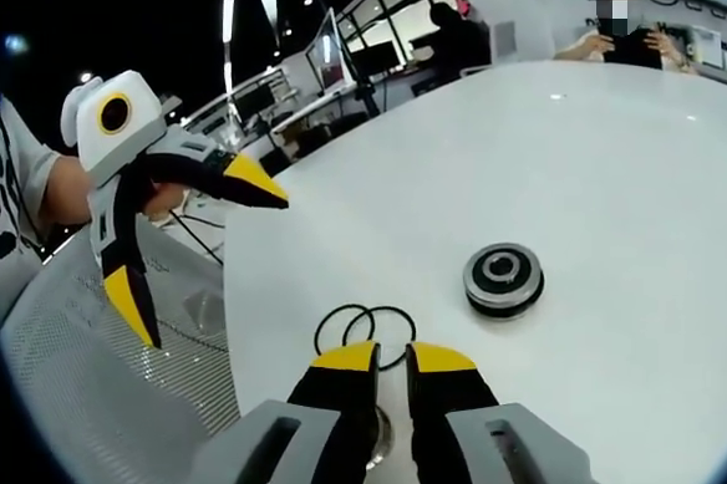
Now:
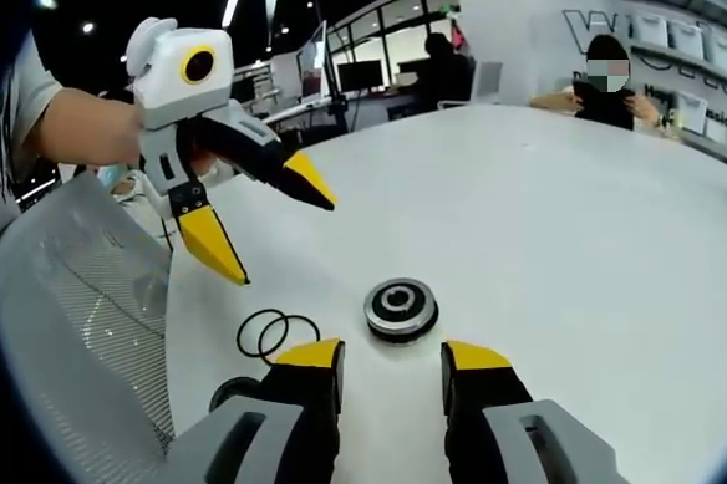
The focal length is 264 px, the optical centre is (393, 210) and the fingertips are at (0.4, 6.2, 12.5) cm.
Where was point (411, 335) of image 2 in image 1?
[518, 307]
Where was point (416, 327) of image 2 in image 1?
[523, 298]
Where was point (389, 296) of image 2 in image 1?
[490, 265]
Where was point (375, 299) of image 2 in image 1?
[475, 269]
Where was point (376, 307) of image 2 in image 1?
[477, 279]
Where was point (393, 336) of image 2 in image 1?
[499, 310]
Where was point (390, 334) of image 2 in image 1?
[495, 307]
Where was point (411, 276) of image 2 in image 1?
[510, 241]
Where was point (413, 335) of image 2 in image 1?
[520, 307]
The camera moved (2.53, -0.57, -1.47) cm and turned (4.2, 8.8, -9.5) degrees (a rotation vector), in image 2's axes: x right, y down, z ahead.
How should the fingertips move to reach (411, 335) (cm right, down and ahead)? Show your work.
In image 1: (518, 307)
Lens distortion: too large to triangulate
Depth ≈ 13.5 cm
Right of the camera ≈ 1.0 cm
Down from the camera ≈ 6.9 cm
From the fingertips = (right, down, depth) − fingertips = (1.0, 6.9, 13.5) − (0.4, 6.2, 12.5) = (0.6, 0.7, 1.0) cm
Would closing now pinch that exact spot? maybe
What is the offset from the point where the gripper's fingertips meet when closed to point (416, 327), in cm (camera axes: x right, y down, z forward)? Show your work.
In image 1: (523, 298)
Lens distortion: too large to triangulate
Depth ≈ 13.4 cm
Right of the camera ≈ 1.3 cm
Down from the camera ≈ 6.4 cm
From the fingertips = (right, down, depth) − fingertips = (1.3, 6.4, 13.4) − (0.4, 6.2, 12.5) = (0.9, 0.2, 0.9) cm
Would closing now pinch that exact spot? maybe
